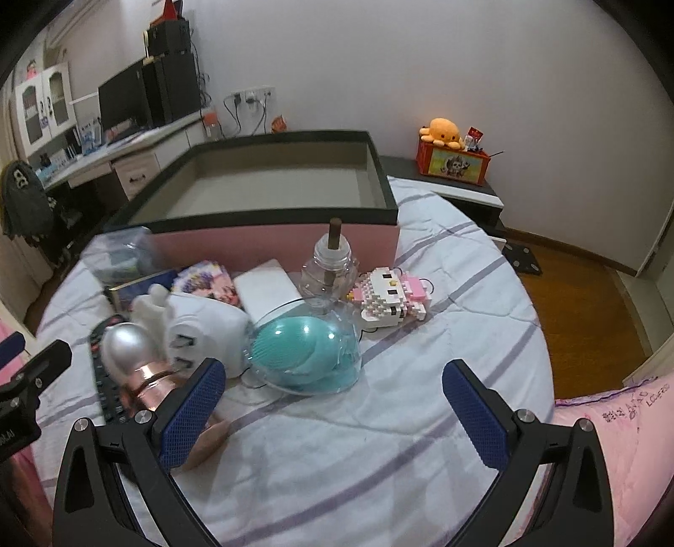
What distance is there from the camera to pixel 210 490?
0.339ft

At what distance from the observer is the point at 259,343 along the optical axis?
0.132m

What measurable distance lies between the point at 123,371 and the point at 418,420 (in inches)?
6.84

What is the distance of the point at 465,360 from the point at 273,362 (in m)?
0.124

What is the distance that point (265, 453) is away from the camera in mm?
123

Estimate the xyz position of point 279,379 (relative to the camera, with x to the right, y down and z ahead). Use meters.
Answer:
(-0.028, 0.049, 0.130)

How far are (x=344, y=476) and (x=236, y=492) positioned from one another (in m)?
0.063

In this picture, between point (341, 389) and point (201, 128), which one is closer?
point (341, 389)

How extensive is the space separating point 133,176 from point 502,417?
4.388 ft

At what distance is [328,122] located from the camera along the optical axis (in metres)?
1.116

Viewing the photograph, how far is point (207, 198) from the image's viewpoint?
0.303 meters

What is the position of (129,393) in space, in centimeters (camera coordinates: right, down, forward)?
(-11.3, 5.8, 10.2)

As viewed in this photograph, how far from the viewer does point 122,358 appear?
0.109m

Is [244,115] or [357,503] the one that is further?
[244,115]

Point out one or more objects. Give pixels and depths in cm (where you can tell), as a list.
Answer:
- clear dome (306, 351)
- white plug adapter (207, 333): 12.3 cm
- empty open box (269, 185): 31.4 cm
- block-built cat (394, 296): 17.0 cm

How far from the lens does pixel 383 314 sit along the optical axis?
17.0cm

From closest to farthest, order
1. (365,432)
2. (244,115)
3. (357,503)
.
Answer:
(357,503), (365,432), (244,115)

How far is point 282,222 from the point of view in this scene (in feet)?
0.582
